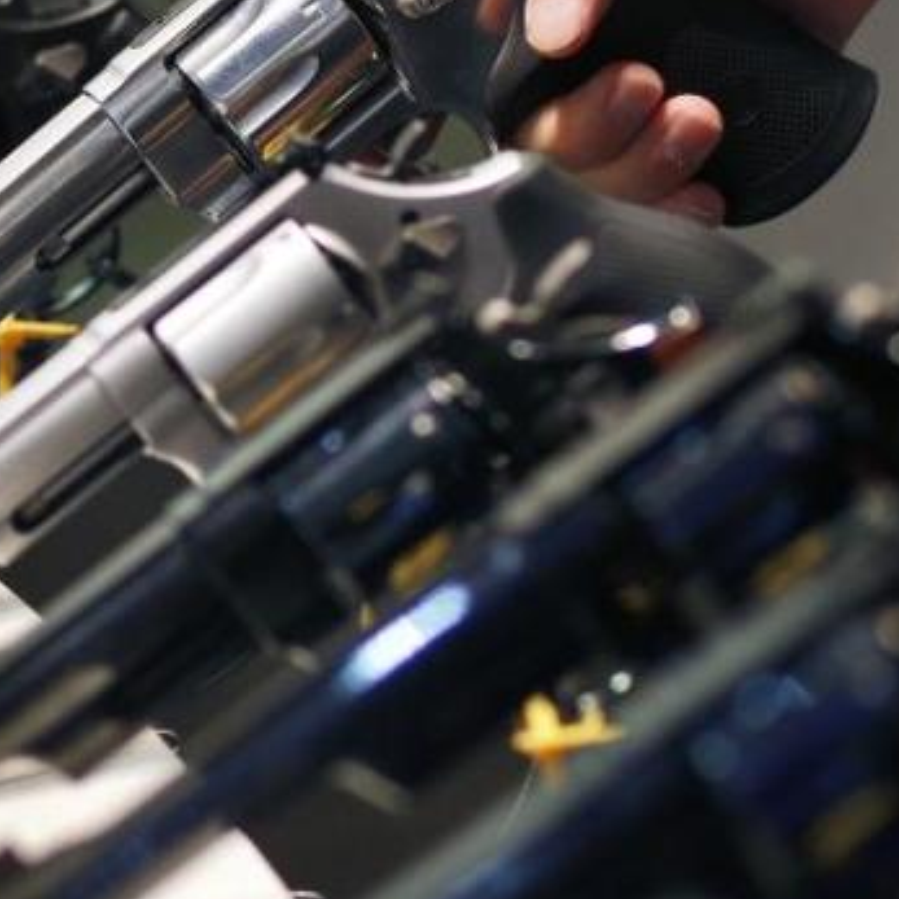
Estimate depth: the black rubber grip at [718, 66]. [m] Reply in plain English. The black rubber grip at [718, 66] sits 1.3 m from the camera.
